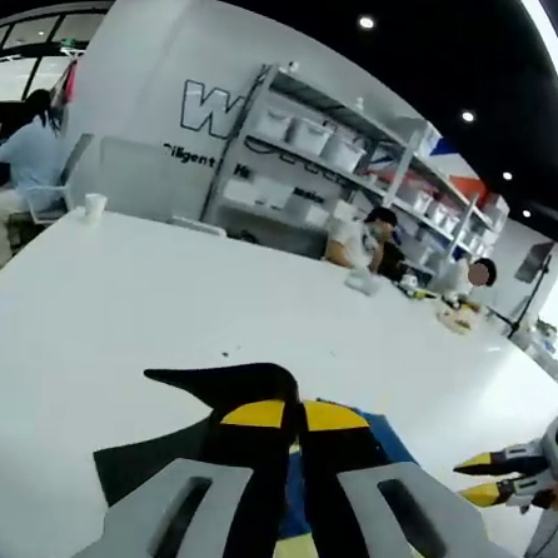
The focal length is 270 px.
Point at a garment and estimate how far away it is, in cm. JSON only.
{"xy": [352, 234], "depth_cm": 198.4}
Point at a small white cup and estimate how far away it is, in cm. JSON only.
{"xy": [93, 200], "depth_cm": 53.3}
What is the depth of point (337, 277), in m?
1.02
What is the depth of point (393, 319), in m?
0.85
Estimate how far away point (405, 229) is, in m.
3.59
